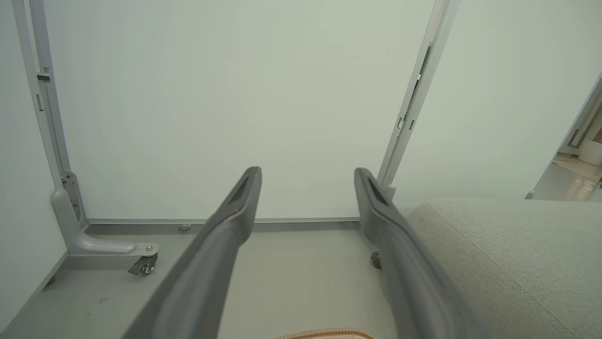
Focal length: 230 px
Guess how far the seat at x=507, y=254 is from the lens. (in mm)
It's 431 mm away.
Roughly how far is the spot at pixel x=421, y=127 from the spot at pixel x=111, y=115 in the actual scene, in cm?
Just about 90.8 cm.
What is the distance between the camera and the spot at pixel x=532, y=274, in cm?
Looks like 38.7 cm.
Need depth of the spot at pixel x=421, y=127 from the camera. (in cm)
I'd estimate 79.2 cm.
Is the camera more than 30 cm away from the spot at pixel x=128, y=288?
Yes
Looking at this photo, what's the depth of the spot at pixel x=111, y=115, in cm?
The depth is 54.2 cm.
